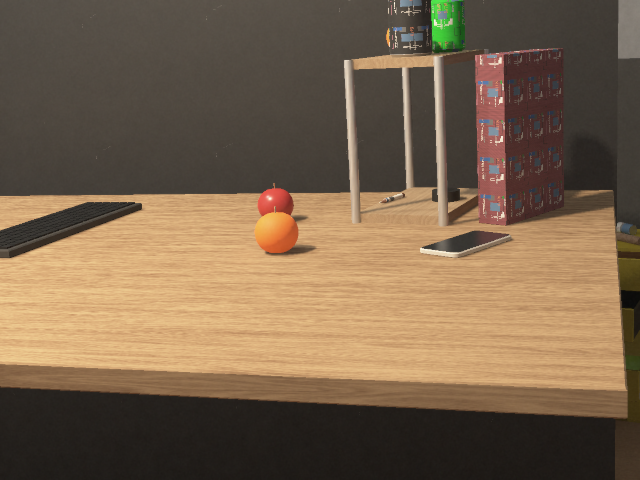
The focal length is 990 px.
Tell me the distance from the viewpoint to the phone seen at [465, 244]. 1.50 meters
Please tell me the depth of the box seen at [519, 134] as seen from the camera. 1.66 meters
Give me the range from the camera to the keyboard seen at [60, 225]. 1.80 meters
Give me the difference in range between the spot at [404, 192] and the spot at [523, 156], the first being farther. 0.27 meters
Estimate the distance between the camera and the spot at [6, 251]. 1.62 meters
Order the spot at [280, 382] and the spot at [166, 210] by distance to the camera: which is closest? The spot at [280, 382]
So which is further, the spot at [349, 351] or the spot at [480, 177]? The spot at [480, 177]
